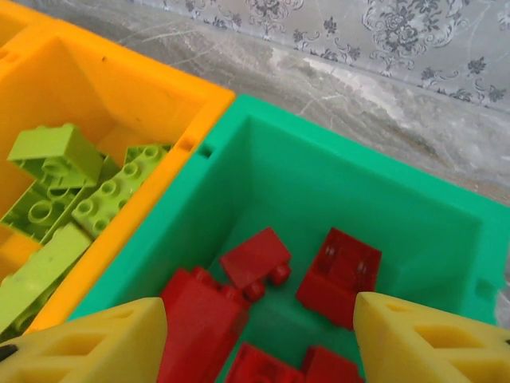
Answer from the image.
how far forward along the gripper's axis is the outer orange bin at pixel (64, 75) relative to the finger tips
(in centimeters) 12.3 cm
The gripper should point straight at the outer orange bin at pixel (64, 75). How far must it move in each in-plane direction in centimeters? 11.2 cm to the left; 5.7 cm up
